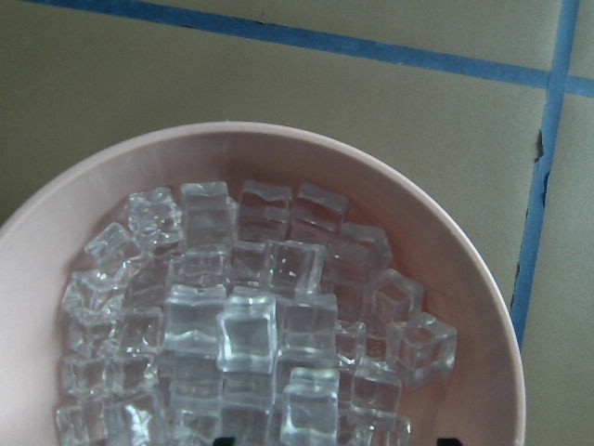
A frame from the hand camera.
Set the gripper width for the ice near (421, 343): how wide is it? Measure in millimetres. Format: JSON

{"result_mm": 29}

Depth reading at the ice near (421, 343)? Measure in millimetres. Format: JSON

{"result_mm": 185}

